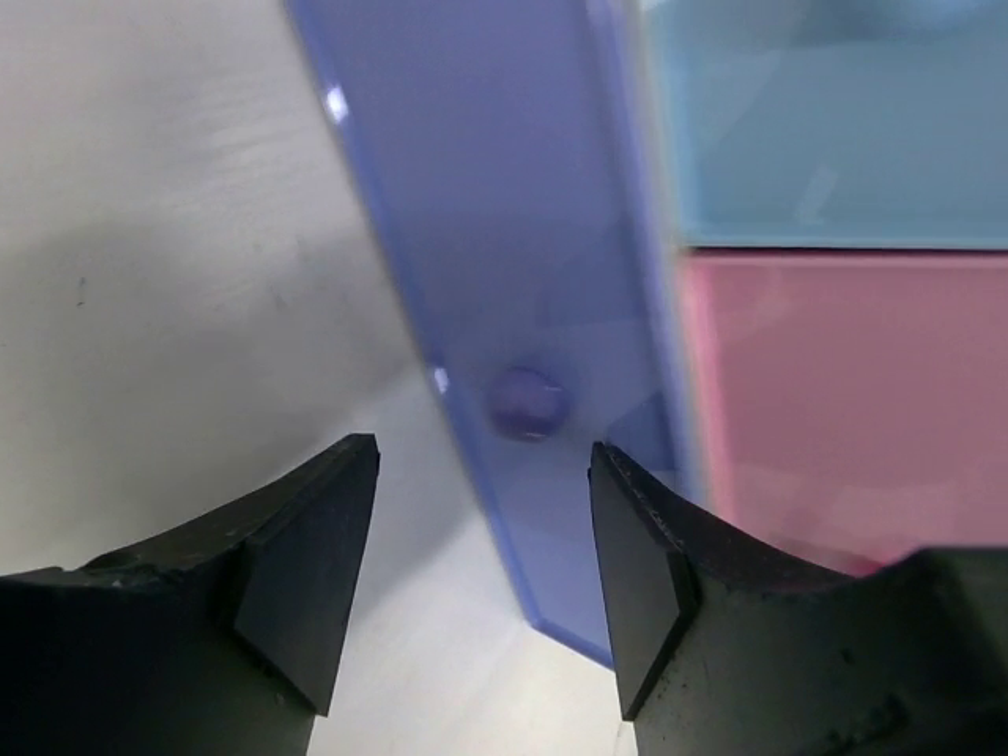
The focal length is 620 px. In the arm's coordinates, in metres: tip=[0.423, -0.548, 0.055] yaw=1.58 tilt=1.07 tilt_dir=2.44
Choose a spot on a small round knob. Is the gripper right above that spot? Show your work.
Small round knob: pixel (523, 400)
Going straight down, the gripper lands at: (398, 434)
Error right in the picture ≈ 0.012 m
Error up in the picture ≈ 0.011 m
Picture right, in the arm's axes = (cos(yaw), sin(yaw)) = (cos(1.58), sin(1.58)) = (-0.009, 1.000)
Picture up, in the arm's axes = (-sin(yaw), cos(yaw)) = (-1.000, -0.009)
Move = error right × picture right + error up × picture up = 0.012 × (-0.009, 1.000) + 0.011 × (-1.000, -0.009) = (-0.011, 0.012) m
Goal = tip + move = (0.423, -0.548) + (-0.011, 0.012) = (0.412, -0.536) m
Length of the move = √((-0.011)² + 0.012²) = 0.016 m
Lined up (within 0.02 m)? 0.016 < 0.02, so yes
